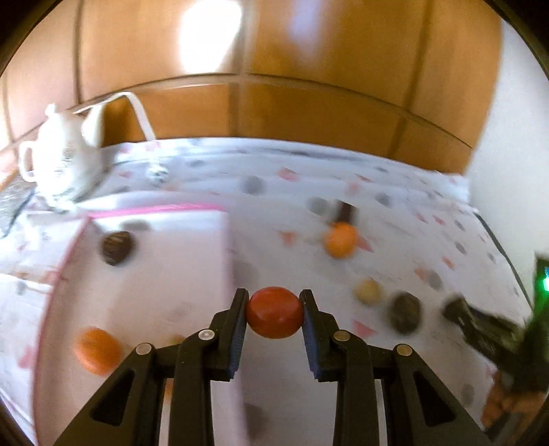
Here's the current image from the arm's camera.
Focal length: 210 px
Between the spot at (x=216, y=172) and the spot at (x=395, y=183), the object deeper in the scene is the spot at (x=395, y=183).
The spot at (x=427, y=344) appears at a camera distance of 16 centimeters.
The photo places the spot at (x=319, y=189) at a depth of 31 centimeters.
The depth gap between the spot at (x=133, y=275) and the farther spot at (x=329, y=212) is 12 centimeters.
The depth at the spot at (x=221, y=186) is 29 centimeters.
